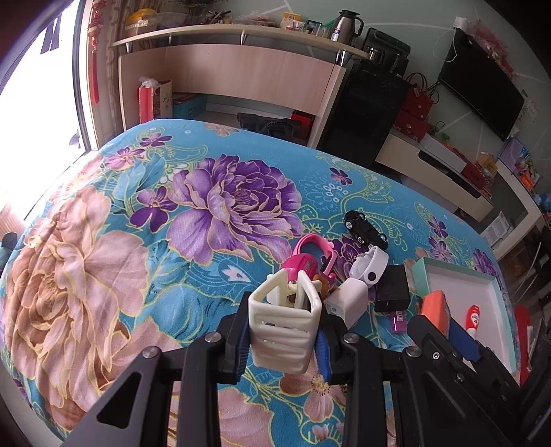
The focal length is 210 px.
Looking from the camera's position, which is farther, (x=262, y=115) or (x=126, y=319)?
(x=262, y=115)

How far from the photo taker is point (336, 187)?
33.9cm

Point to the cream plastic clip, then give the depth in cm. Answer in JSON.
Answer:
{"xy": [285, 327], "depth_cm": 8.9}

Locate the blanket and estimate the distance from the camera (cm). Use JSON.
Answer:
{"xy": [103, 261], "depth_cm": 17.3}

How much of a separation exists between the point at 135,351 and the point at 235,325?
135mm

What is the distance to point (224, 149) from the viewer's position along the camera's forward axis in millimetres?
345

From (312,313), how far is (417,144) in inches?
61.75

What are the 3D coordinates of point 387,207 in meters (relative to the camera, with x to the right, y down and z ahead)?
(0.195, -0.064, 0.345)

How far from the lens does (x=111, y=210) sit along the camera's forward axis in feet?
0.690

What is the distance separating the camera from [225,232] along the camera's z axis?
0.782 ft

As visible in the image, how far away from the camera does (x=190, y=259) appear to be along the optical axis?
20.6cm

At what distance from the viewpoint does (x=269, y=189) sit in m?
0.302

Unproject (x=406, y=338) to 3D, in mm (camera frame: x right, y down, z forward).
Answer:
(155, 117, 206)

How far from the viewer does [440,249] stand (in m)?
0.325

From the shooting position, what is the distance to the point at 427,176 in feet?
3.877

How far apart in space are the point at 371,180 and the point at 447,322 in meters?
0.318

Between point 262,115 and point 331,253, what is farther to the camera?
point 262,115

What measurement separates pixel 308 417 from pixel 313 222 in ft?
0.765

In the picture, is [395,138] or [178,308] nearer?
[178,308]
